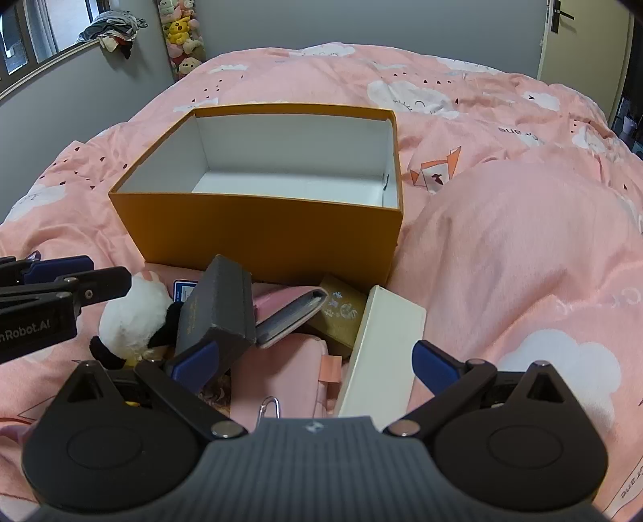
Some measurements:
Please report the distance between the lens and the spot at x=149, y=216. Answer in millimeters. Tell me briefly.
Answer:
The spot at x=149, y=216 is at a depth of 287mm.
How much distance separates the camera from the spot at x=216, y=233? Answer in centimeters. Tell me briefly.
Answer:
The depth of the spot at x=216, y=233 is 29.5cm.
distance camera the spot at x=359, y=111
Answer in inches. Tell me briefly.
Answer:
Along the camera's viewing axis, the spot at x=359, y=111 is 14.9in out.
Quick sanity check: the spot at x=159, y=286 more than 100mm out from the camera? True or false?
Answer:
True.
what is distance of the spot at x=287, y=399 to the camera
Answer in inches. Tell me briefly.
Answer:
The camera sees the spot at x=287, y=399 at a depth of 9.5in.
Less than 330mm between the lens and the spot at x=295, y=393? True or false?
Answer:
True.
